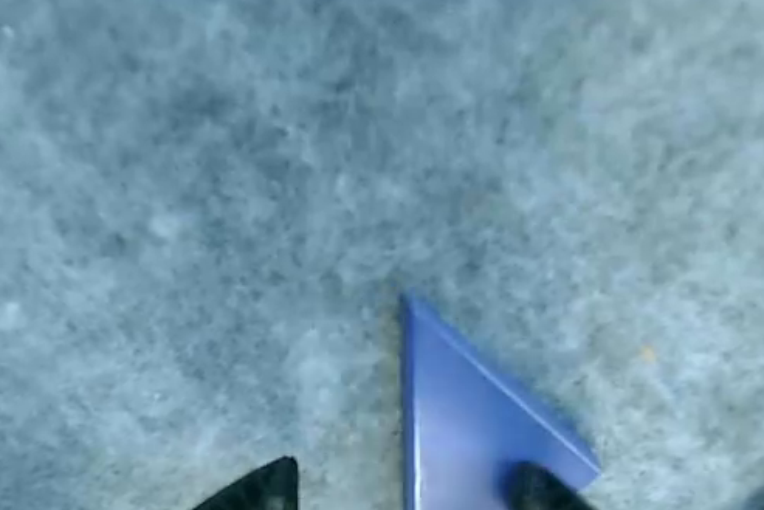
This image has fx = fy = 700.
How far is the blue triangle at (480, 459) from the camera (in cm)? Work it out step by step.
Actual span: about 3.1 cm
Edges: (405, 460), (595, 458)
Span in the image = sqrt((595 - 405)^2 + (460 - 458)^2) = 190 px
Distance from the camera = focal length * actual span / span in the image = 700 * 3.1 / 190 = 11.4 cm
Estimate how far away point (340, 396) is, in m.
0.114
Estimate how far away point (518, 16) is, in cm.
8.9
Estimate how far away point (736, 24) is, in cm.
8.8
